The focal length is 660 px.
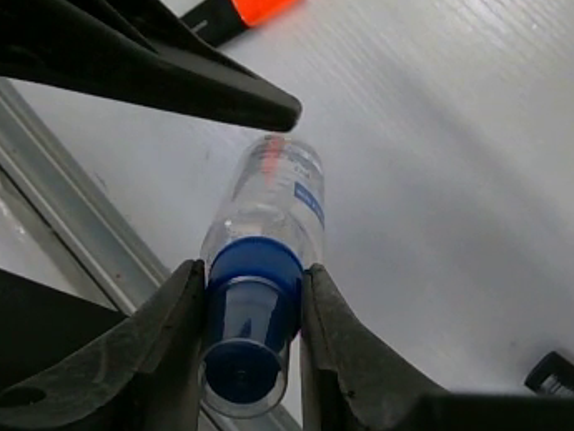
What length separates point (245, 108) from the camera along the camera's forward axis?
136mm

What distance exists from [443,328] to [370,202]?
0.08m

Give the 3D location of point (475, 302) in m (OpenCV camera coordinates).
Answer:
(0.098, 0.045, 0.345)

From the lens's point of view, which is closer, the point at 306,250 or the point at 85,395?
the point at 85,395

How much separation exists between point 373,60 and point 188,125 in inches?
4.71

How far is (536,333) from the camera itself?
0.34 metres

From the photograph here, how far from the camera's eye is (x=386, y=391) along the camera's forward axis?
0.08 metres

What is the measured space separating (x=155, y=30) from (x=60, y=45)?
0.04m

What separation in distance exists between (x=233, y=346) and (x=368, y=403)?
4.9cm

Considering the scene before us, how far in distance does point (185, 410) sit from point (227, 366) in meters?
0.01

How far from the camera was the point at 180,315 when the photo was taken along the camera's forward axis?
111 millimetres

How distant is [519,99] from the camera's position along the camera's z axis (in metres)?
0.32

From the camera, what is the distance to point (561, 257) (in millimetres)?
323

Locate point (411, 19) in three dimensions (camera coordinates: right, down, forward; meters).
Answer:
(0.063, -0.099, 0.327)

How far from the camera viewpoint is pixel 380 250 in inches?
14.19

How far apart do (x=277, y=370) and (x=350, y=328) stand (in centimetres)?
2.3

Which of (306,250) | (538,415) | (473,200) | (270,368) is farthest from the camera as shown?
(473,200)

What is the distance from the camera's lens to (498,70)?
0.32 m

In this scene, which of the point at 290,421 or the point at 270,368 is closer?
the point at 270,368

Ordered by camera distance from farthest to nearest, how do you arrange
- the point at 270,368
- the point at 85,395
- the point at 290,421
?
the point at 290,421 > the point at 270,368 > the point at 85,395

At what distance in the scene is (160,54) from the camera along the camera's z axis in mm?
127

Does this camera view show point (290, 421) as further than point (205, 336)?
Yes

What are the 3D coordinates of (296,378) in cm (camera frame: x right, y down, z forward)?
(0.6, 9.9, 40.0)
